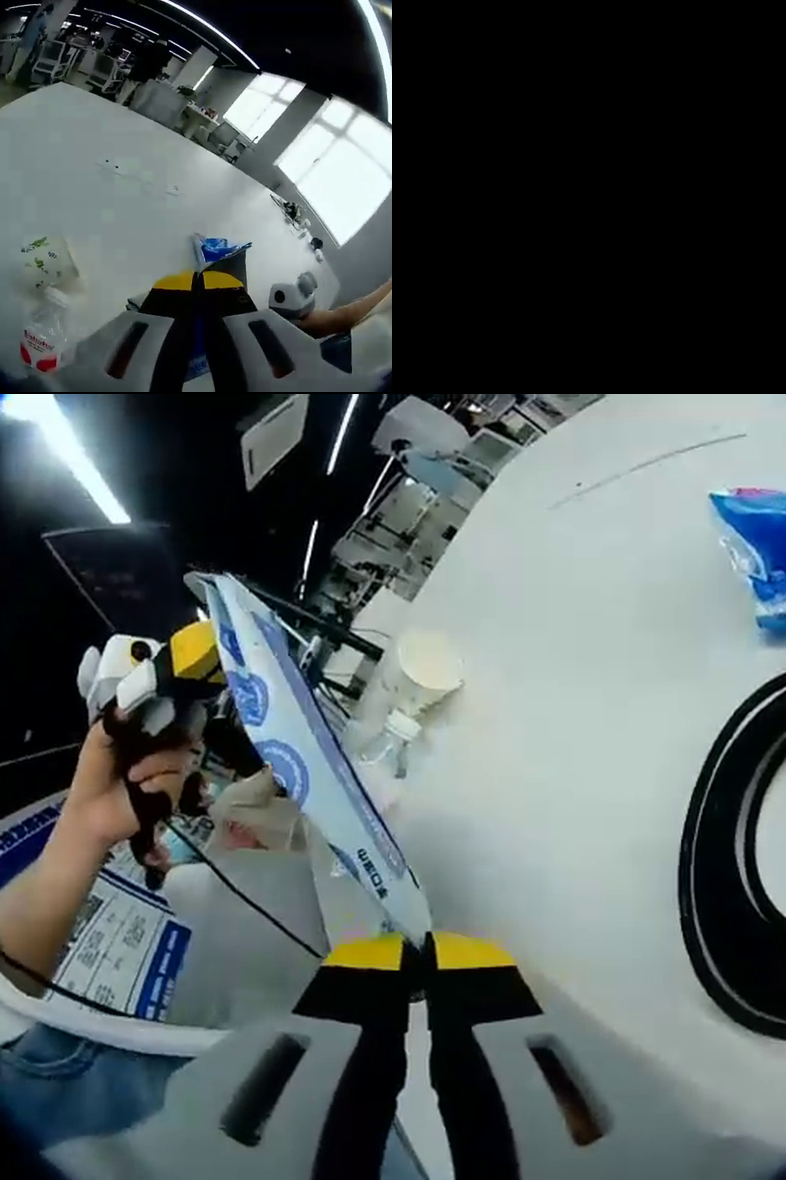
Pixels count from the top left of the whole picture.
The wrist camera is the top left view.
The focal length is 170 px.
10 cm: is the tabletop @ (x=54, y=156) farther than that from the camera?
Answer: yes
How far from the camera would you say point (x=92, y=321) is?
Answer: 15.8 cm
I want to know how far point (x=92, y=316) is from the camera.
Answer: 16.3 cm
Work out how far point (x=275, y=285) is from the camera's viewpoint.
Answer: 24.6 cm
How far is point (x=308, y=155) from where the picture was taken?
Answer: 221.2 cm
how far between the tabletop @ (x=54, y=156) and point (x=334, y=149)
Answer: 291.7 cm
